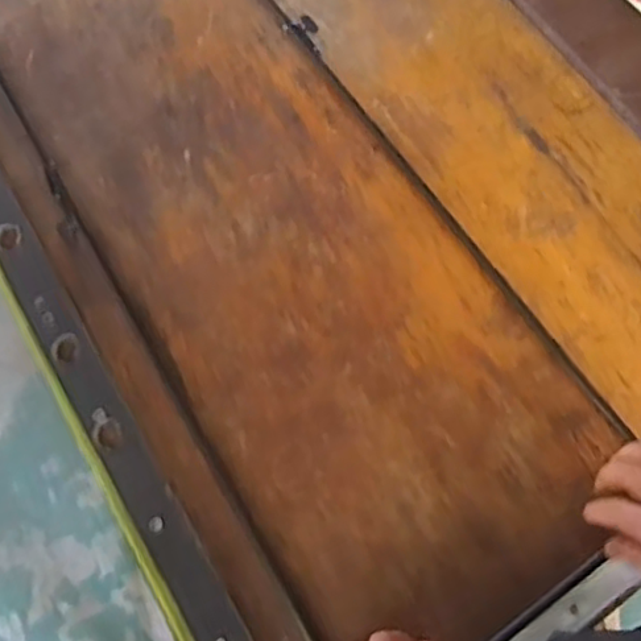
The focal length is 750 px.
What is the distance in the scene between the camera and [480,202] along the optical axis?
2.520 feet

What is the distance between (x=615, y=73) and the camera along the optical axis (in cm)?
78.2

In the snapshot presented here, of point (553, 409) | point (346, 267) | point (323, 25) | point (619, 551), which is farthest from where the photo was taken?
point (323, 25)

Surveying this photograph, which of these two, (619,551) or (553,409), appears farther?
(553,409)

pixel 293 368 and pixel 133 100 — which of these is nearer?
pixel 293 368

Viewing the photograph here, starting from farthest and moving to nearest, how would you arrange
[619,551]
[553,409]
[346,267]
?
[346,267] > [553,409] > [619,551]

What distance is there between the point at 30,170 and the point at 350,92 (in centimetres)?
35.9

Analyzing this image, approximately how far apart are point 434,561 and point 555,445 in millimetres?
151

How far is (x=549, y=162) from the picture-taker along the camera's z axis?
76.3 centimetres

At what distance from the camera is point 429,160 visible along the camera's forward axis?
79.5 cm

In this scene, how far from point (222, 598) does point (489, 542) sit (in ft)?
0.790

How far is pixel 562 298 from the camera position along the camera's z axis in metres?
0.729

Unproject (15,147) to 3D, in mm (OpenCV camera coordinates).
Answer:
(-336, -196, 883)

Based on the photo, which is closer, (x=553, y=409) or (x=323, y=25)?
(x=553, y=409)

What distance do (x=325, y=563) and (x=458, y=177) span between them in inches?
15.69

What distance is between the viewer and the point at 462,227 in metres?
0.765

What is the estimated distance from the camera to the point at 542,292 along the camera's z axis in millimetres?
734

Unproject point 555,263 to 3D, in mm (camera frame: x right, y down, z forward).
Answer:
(239, -57, 740)

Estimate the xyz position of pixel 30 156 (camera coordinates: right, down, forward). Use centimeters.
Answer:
(-31.7, -18.5, 87.6)

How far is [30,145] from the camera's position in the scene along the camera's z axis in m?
0.882

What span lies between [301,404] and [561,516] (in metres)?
0.265

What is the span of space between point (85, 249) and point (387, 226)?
31.8 cm

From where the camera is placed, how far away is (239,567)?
72.4 cm
